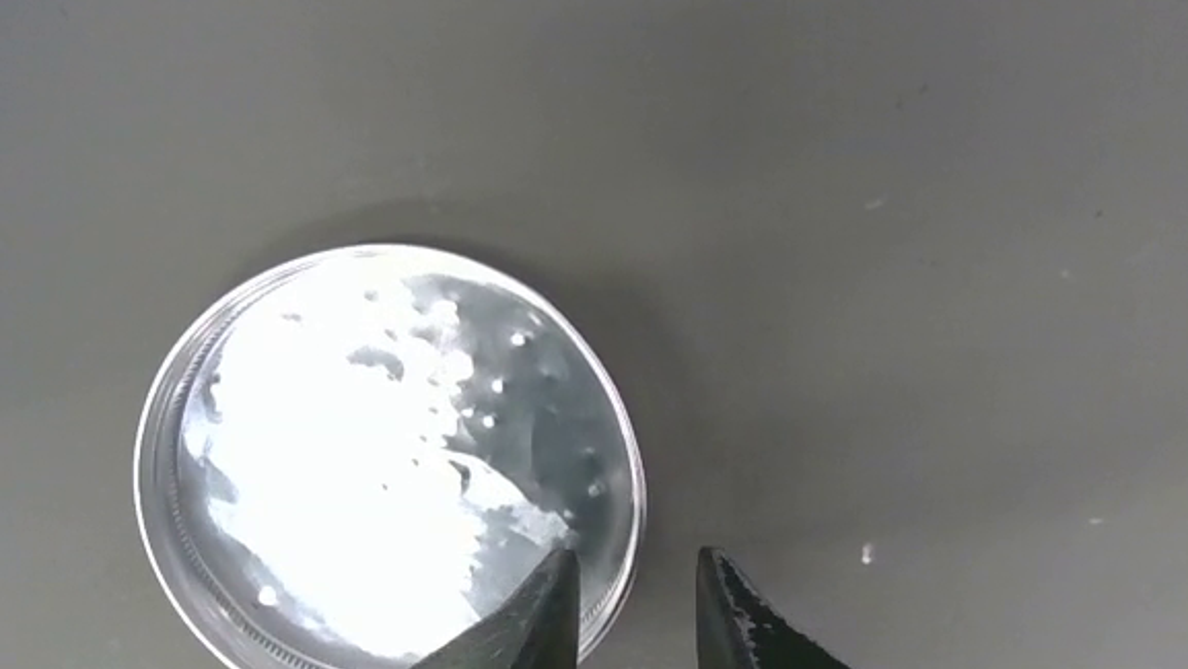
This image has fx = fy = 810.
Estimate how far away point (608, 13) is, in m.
0.129
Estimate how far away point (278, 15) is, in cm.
12.4
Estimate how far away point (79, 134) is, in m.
0.126
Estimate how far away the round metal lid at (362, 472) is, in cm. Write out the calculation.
Real size ≈ 8.9 cm
Edges: (141, 519), (627, 417)
Apparent size = √((627 − 141)² + (519 − 417)²) = 497 px
Distance = focal length × real size ÷ apparent size = 810 × 8.9 ÷ 497 = 14.5 cm
